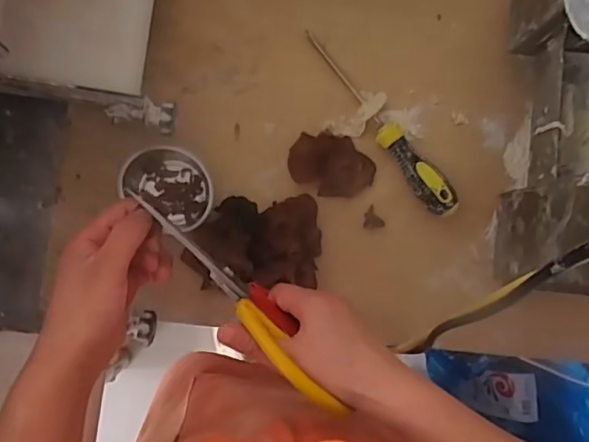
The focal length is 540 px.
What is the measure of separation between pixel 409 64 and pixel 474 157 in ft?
0.376

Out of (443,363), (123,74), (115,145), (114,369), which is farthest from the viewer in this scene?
(114,369)

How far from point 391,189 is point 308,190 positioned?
8.2 centimetres

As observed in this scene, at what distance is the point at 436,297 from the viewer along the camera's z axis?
522 millimetres

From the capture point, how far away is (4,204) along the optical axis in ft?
1.851

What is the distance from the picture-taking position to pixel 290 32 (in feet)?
1.759

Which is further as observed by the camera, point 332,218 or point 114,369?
point 114,369

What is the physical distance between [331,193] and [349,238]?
0.158 feet

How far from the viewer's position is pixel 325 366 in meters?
0.355

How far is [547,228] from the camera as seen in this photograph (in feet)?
1.371

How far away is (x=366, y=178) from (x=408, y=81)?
109 millimetres

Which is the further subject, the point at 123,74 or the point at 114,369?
the point at 114,369

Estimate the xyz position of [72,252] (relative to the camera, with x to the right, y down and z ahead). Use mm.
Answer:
(-141, 20, 347)

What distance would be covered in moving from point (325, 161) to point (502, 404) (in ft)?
2.681

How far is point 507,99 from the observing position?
0.544 m

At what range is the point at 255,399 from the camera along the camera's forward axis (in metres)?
0.451

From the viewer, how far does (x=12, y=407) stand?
32.3 centimetres

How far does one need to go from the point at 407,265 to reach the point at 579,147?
0.191 m

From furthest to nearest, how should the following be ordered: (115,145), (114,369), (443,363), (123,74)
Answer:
(114,369), (443,363), (115,145), (123,74)

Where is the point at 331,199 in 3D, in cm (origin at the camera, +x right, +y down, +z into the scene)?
(3.7, -2.1, 53.2)

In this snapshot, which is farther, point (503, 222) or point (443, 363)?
point (443, 363)

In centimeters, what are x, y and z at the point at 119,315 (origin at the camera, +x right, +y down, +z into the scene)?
(-11.2, 6.1, 35.1)

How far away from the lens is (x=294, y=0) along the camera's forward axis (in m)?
0.537
